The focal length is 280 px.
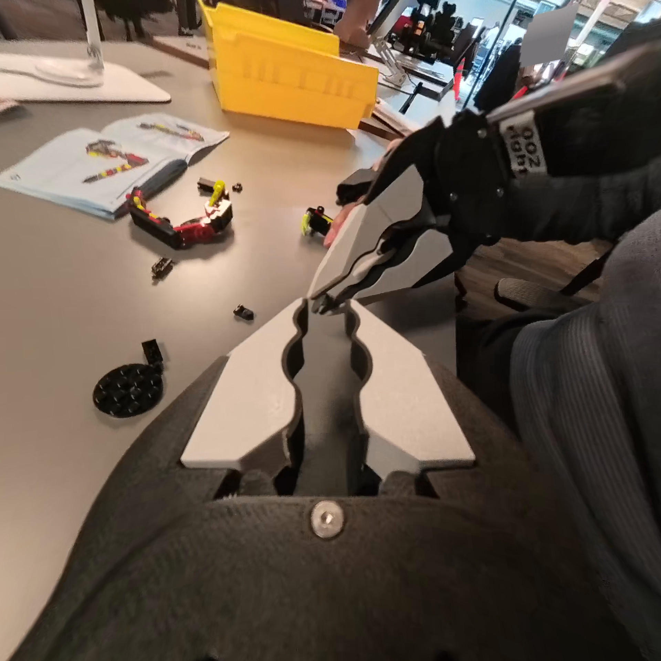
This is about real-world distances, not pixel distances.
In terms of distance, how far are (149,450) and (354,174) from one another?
0.646 feet

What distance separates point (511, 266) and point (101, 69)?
2095 millimetres

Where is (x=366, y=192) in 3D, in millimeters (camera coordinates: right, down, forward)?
(24, -92, 184)

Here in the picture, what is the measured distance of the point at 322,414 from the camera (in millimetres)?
176

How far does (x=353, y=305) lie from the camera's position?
0.13 metres

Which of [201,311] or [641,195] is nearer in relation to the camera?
[201,311]

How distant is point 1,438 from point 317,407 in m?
0.15

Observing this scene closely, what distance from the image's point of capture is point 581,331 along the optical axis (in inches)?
9.42

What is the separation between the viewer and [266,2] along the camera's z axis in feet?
8.49

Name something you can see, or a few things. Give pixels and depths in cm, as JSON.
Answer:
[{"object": "grey table", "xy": [71, 303], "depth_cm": 18.1}, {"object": "black round plate", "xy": [127, 389], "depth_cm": 15.4}, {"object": "small black plate", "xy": [152, 350], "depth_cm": 16.9}, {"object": "yellow bin", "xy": [293, 85], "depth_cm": 47.9}, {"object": "yellow-black sub-assembly", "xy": [315, 221], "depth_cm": 29.6}, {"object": "open booklet", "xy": [107, 161], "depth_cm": 27.4}]

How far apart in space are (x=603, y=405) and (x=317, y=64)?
60.2 centimetres

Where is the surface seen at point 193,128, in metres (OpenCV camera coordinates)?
(-0.197, -0.290, 0.398)

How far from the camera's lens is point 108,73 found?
1.462 feet

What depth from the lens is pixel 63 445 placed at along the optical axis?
0.13 m

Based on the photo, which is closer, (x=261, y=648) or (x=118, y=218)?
(x=261, y=648)

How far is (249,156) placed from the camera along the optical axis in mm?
390

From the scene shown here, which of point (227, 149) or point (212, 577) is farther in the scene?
point (227, 149)

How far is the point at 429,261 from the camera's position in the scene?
0.618ft
